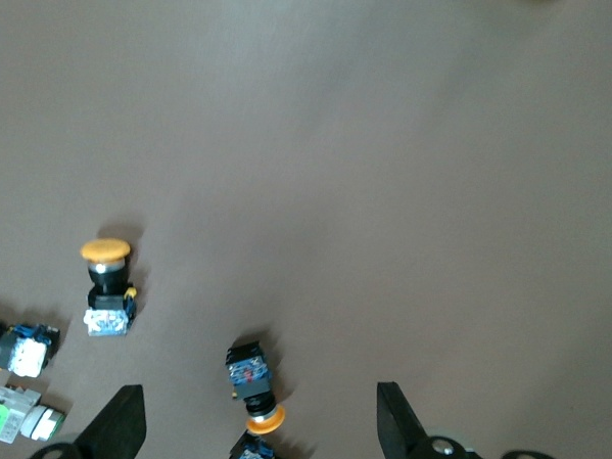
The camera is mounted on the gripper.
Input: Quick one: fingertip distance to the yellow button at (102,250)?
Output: Around 21.4cm
